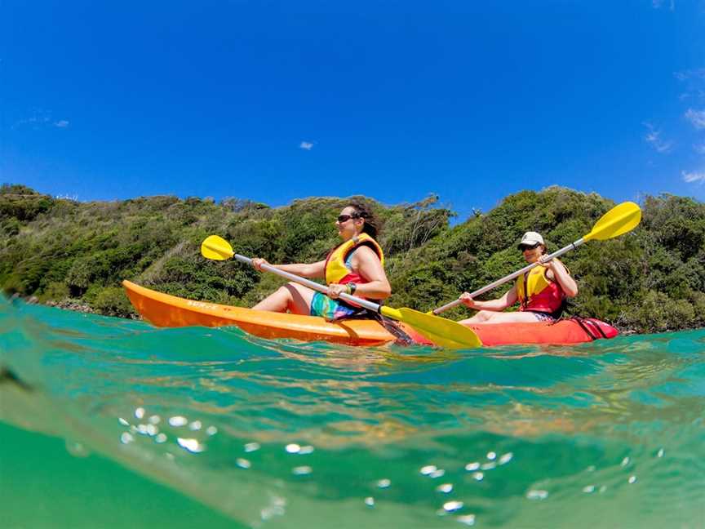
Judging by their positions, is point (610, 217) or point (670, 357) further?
point (610, 217)

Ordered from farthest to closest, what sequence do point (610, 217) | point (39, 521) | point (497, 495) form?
1. point (610, 217)
2. point (497, 495)
3. point (39, 521)

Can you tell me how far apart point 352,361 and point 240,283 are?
1299cm

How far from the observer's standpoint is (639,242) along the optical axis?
10047mm

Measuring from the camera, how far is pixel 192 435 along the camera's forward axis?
1265mm

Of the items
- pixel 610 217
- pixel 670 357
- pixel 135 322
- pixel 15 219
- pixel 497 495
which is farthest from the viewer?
pixel 15 219

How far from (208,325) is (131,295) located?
3.60 feet

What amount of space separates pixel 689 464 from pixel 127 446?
1.80 meters

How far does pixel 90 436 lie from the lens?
1.24m

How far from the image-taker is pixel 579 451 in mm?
1378

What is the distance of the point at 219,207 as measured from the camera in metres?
24.7

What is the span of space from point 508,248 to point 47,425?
11598mm

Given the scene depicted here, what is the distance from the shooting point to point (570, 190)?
12.5 metres

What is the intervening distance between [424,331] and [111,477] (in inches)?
94.8

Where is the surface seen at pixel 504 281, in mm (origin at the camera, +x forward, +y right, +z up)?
(4723, 1712, -188)

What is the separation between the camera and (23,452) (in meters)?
1.19

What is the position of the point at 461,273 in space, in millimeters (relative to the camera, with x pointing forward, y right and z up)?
(11414, 2961, -233)

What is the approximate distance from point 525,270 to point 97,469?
13.8 ft

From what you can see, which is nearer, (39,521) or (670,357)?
(39,521)

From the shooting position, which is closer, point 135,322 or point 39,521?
point 39,521

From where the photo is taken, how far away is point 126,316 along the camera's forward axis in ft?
42.9

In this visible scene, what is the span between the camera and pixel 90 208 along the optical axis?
86.1 ft

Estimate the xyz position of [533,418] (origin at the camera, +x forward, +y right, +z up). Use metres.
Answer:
(1.56, 0.67, -0.57)
